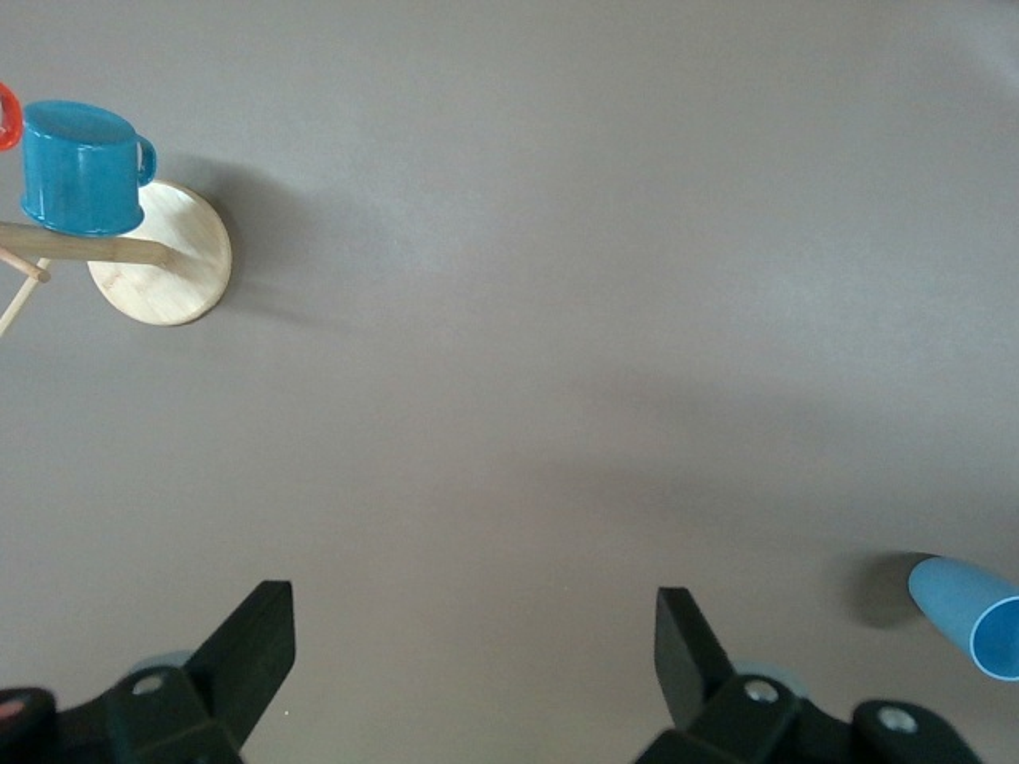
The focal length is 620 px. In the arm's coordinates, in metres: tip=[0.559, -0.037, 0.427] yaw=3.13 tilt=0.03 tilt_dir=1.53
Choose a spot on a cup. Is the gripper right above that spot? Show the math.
Cup: at (89, 163)
Going straight down, the gripper lands at: (504, 401)
Offset right in the image ≈ -0.272 m
Offset up in the image ≈ 0.190 m
Image right, in the arm's axes = (cos(yaw), sin(yaw)) = (cos(3.13), sin(3.13)) = (-1.000, 0.012)
Image up, in the arm's axes = (-sin(yaw), cos(yaw)) = (-0.012, -1.000)
Move = offset right × image right + offset up × image up = -0.272 × (-1.000, 0.012) + 0.190 × (-0.012, -1.000) = (0.270, -0.193) m
New position = tip + move = (0.559, -0.037) + (0.270, -0.193) = (0.829, -0.230) m
Length of the move = √(0.270² + (-0.193)²) = 0.332 m
Lined up (within 0.02 m)? 0.332 ≥ 0.02, so no
